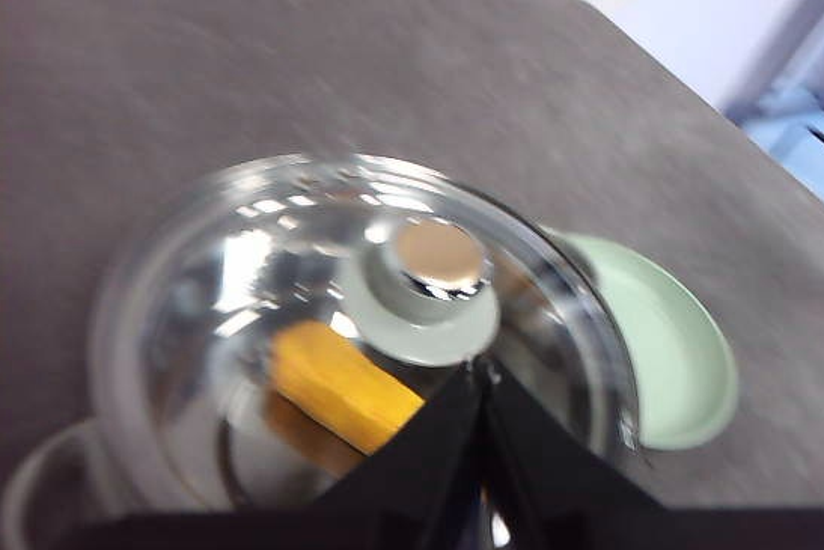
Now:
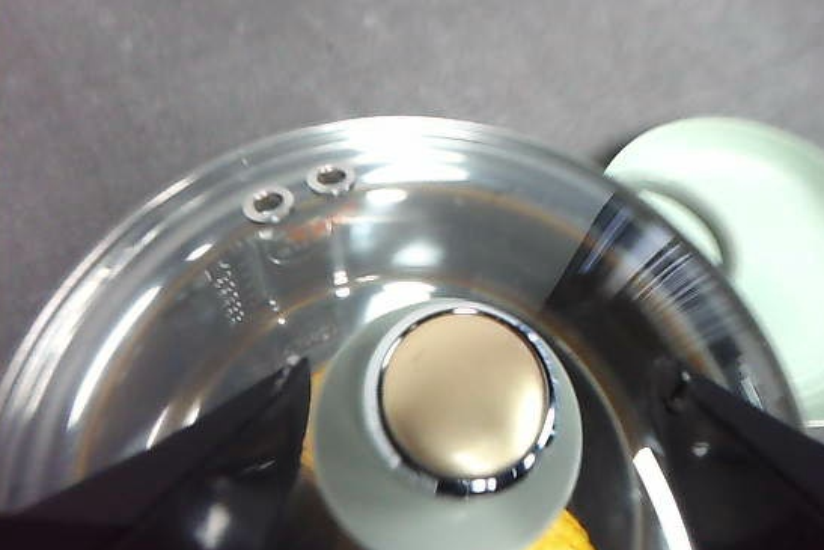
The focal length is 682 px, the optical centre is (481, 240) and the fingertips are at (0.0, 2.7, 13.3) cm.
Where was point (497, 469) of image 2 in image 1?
[449, 288]
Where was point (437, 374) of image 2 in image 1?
[425, 245]
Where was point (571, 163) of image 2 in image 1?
[502, 206]
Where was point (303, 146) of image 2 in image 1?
[331, 161]
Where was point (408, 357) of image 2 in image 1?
[411, 235]
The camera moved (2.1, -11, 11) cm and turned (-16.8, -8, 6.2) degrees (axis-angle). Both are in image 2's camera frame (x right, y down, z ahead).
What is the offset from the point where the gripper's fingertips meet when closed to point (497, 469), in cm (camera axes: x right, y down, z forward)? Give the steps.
In image 1: (449, 288)
Lens distortion: small
With the camera's turn undone = (449, 288) rotated by (16.8, 8, -6.2) degrees = (540, 83)
Shift in y = 83 - 469 = -386 px
Pixels from centre = 83 - 240 = -157 px
Depth = (focal length · move down - pixels from centre · move ahead) / shift = (682 · (-11) - (-157) · 11) / (-386) = (-7502 - (-1727)) / (-386) = -5775 / (-386) = 15.0 cm
Right of the camera = (x - centre x) · depth / focal length = (497 - 481) · 15.0 / 682 = 0.4 cm
Down from the camera = (y - centre y) · depth / focal length = (469 - 240) · 15.0 / 682 = 5.0 cm
From the fingertips = (right, down, depth) - fingertips = (0.4, 5.0, 15.0) - (0.0, 2.7, 13.3) = (0.4, 2.3, 1.7) cm
Between the fingers? no
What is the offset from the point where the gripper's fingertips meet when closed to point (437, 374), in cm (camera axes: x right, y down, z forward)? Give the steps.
In image 1: (425, 245)
Lens distortion: small
With the camera's turn undone = (425, 245) rotated by (16.8, 8, -6.2) degrees = (510, 41)
Shift in y = 41 - 374 = -333 px
Pixels from centre = 41 - 240 = -199 px
Depth = (focal length · move down - pixels from centre · move ahead) / shift = (682 · (-11) - (-199) · 11) / (-333) = (-7502 - (-2189)) / (-333) = -5313 / (-333) = 16.0 cm
Right of the camera = (x - centre x) · depth / focal length = (437 - 481) · 16.0 / 682 = -1.0 cm
Down from the camera = (y - centre y) · depth / focal length = (374 - 240) · 16.0 / 682 = 3.1 cm
From the fingertips = (right, down, depth) - fingertips = (-1.0, 3.1, 16.0) - (0.0, 2.7, 13.3) = (-1.0, 0.4, 2.7) cm
Between the fingers? no
